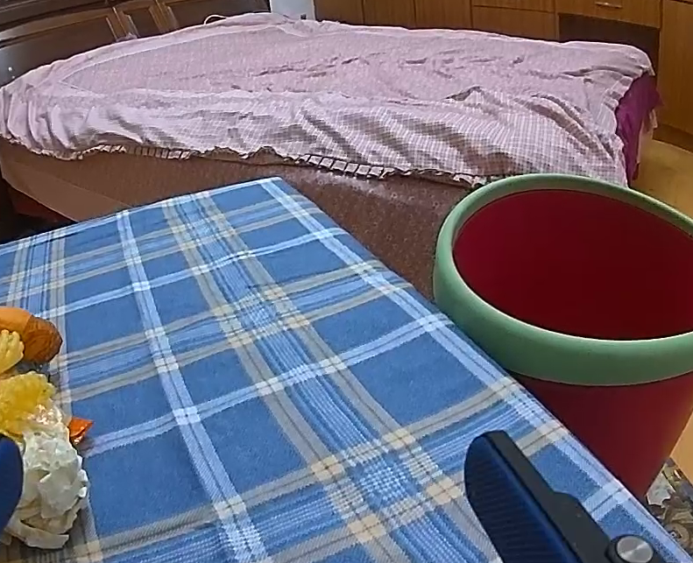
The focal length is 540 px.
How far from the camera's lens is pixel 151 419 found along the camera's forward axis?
0.264 m

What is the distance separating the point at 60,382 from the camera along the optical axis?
28.8 cm

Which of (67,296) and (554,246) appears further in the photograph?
(554,246)

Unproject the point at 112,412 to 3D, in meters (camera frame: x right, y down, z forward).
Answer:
(-0.125, 0.073, 0.267)

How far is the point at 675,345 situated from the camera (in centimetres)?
25.2

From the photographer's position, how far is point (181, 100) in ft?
4.091

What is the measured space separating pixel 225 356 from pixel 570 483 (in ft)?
0.666

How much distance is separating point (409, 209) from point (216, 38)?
1.784m

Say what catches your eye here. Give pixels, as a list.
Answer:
- pink checked cover (310, 95)

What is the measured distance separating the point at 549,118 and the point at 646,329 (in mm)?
490

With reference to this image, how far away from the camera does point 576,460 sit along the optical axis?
0.230m

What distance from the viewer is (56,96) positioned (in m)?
1.528

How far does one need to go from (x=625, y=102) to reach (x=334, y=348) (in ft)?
4.206

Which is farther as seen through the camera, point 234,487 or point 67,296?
point 67,296

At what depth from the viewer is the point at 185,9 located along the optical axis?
2.440 meters

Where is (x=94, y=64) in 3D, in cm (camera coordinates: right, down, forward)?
(-94.5, -85.6, 179.4)

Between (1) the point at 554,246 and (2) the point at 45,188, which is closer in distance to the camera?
(1) the point at 554,246

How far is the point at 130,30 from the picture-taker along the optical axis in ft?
7.170
